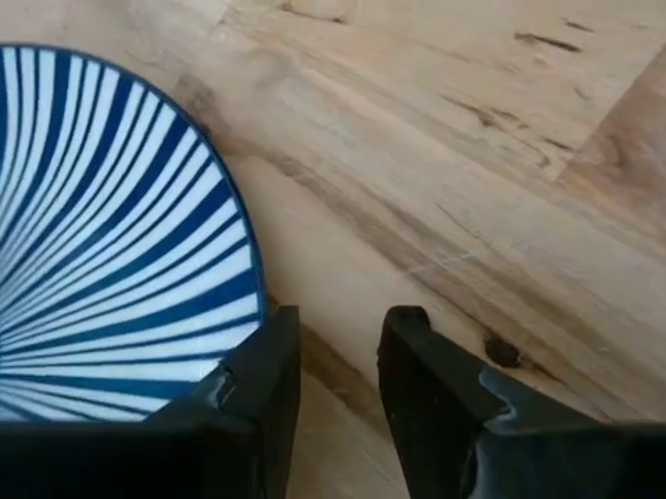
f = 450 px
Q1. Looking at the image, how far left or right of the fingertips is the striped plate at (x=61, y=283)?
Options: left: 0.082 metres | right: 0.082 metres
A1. left: 0.082 metres

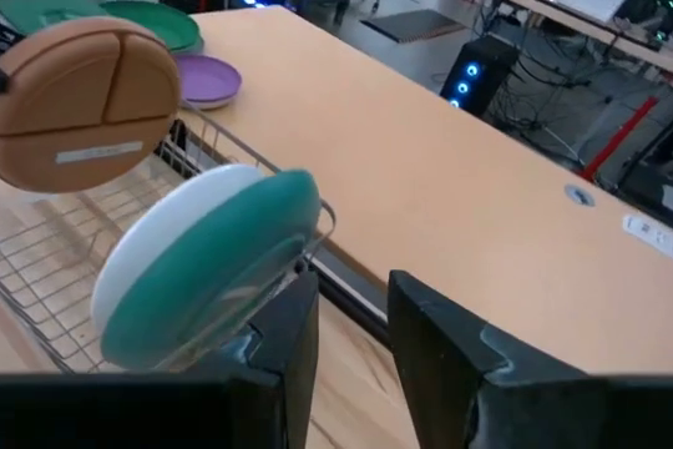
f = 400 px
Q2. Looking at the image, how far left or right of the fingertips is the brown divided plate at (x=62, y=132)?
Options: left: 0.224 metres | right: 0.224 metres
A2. left: 0.224 metres

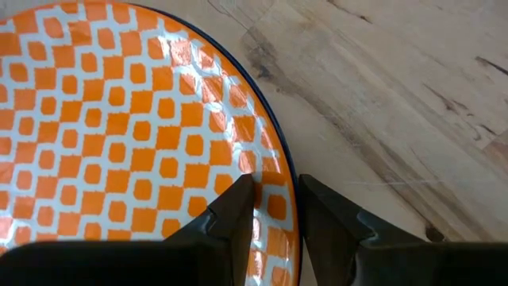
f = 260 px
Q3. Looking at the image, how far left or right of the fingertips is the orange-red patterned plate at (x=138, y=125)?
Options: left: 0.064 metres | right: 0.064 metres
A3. left: 0.064 metres

